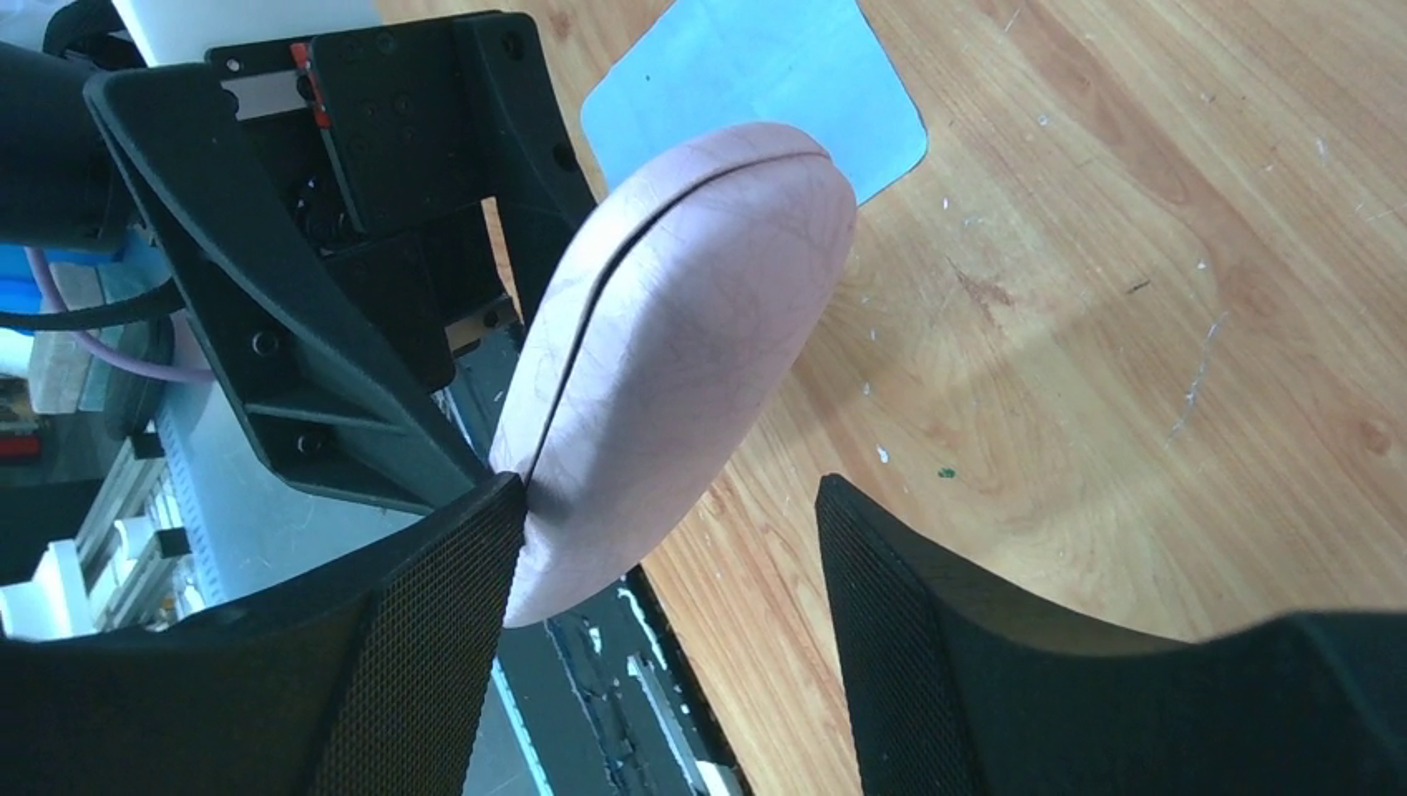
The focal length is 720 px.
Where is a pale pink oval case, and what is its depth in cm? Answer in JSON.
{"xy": [691, 289], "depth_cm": 11.4}
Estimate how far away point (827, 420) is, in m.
0.29
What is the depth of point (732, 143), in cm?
11.8
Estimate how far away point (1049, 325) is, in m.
0.24
